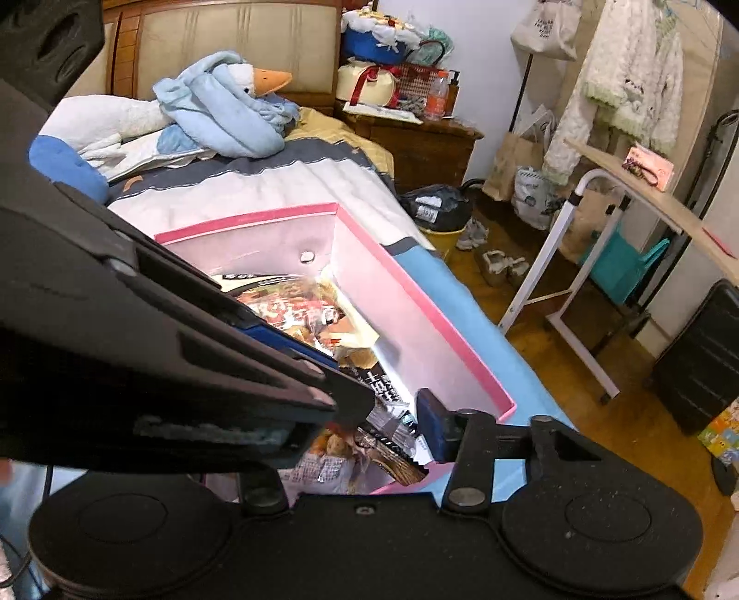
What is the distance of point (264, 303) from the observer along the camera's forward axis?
29.6 cm

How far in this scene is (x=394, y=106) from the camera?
95.4 centimetres

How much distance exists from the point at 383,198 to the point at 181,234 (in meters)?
0.43

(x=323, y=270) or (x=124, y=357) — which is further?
(x=323, y=270)

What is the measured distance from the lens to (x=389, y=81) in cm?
89.9

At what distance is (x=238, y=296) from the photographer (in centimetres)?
31.4

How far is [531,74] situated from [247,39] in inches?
49.74

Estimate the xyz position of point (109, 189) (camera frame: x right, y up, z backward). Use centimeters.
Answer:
(-51.3, 26.8, -51.1)

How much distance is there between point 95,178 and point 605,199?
1520 mm

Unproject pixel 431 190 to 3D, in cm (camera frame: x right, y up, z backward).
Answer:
(20.6, 41.3, -100.4)

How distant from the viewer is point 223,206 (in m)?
0.54

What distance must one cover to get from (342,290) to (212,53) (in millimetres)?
893

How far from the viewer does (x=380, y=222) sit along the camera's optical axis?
565 millimetres

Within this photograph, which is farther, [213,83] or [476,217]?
[476,217]

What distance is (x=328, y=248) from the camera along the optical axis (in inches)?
16.05

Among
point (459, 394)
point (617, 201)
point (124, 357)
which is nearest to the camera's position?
point (124, 357)

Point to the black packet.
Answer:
(388, 393)

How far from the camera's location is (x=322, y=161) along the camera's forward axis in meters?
0.71
